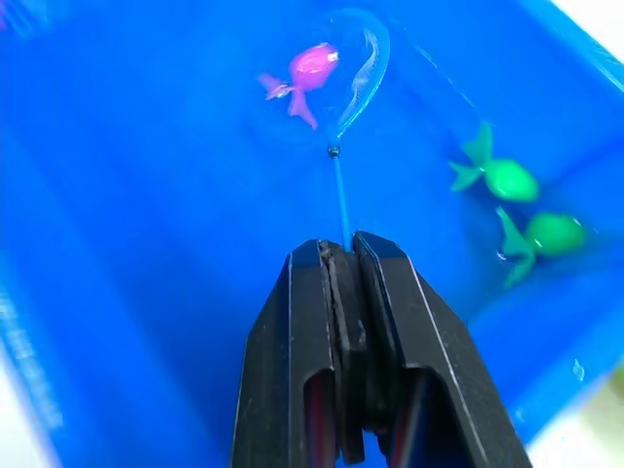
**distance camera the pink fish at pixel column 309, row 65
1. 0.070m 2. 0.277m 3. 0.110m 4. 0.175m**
4.

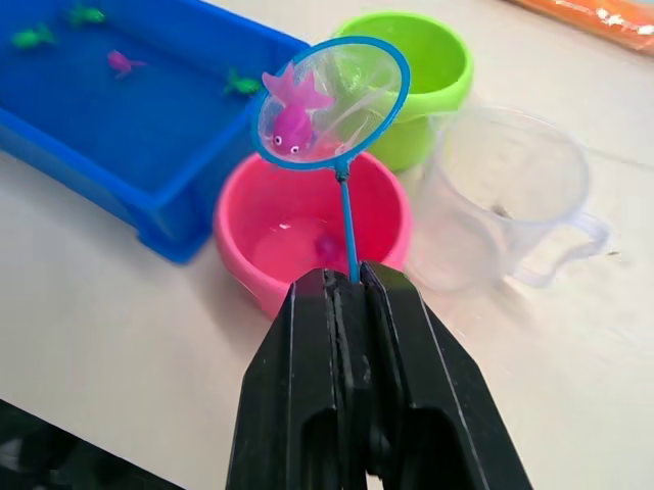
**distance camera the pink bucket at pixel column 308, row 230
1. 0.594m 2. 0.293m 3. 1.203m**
2.

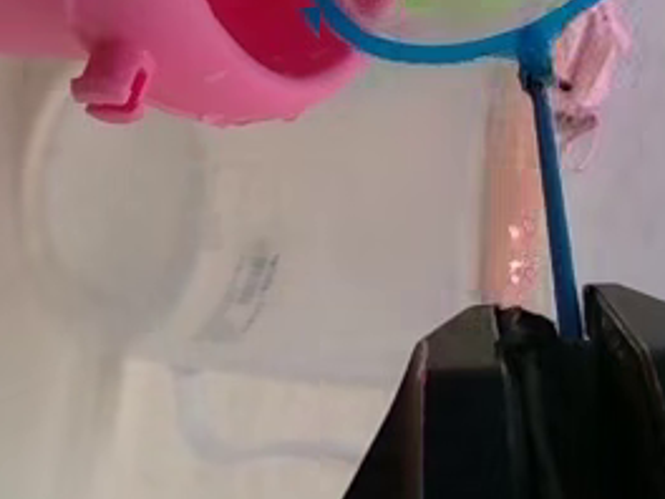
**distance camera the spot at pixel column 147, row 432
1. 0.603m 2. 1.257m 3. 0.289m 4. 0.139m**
3.

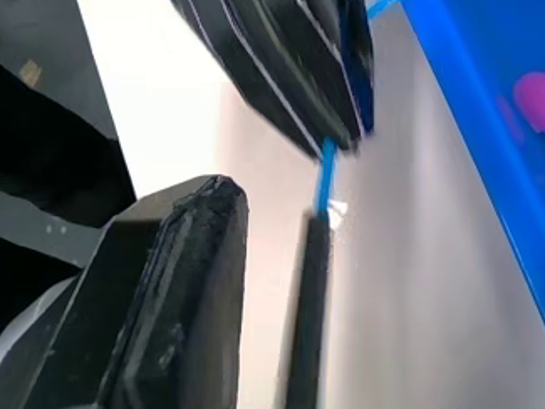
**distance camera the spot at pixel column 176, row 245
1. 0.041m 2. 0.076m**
2.

